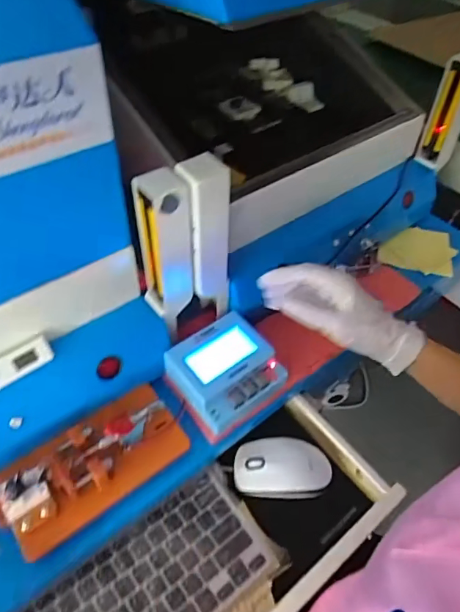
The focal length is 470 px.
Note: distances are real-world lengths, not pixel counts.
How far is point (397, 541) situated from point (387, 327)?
0.21 m

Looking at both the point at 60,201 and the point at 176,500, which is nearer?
the point at 60,201

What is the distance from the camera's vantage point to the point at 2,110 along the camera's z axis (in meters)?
0.31

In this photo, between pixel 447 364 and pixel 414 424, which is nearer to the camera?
pixel 447 364

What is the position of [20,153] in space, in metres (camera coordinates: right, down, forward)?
(-0.153, -0.112, 0.338)

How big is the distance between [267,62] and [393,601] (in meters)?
0.73

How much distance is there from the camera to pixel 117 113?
1.675 feet

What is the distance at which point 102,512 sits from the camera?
458 millimetres

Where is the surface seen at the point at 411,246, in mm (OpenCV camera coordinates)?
(271, -90, 696)

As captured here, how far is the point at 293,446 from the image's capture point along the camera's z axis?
1.781ft

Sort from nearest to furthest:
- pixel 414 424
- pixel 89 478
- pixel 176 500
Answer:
pixel 89 478
pixel 176 500
pixel 414 424

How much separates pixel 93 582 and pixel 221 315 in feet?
0.95

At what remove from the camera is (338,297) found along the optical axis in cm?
45.9

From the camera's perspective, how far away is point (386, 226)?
66.4cm

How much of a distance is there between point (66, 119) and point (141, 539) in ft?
1.33

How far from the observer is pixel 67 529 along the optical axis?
44.2cm

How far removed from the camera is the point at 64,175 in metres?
0.37

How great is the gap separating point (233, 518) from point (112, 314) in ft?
0.82

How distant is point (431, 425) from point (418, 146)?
484 millimetres

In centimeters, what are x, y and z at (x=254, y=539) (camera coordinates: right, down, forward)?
(2.6, 23.8, 50.7)

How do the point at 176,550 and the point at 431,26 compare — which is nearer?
the point at 176,550

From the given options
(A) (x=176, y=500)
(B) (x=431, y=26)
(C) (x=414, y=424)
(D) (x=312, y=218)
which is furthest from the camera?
(B) (x=431, y=26)

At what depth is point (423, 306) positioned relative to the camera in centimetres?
74.7
